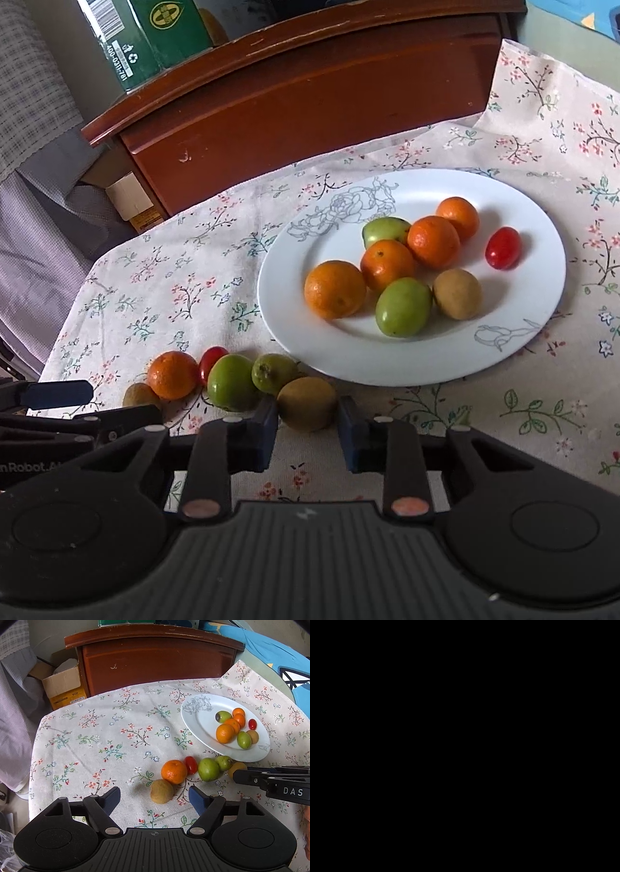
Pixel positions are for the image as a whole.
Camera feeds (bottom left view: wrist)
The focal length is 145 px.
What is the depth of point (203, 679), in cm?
38.0
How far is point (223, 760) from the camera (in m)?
0.187
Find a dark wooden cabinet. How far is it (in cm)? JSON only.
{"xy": [155, 662], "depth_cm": 29.8}
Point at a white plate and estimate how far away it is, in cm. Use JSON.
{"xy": [199, 721], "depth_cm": 26.7}
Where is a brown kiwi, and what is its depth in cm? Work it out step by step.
Location: (162, 791)
Endpoints: (150, 792), (174, 792)
Size in the image = 174 − 150 = 24 px
Real size ≈ 2.7 cm
Depth = focal length × real size / size in the image = 145 × 2.7 / 24 = 16.3 cm
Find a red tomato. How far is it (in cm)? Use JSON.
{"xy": [191, 765], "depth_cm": 19.2}
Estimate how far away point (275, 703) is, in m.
0.283
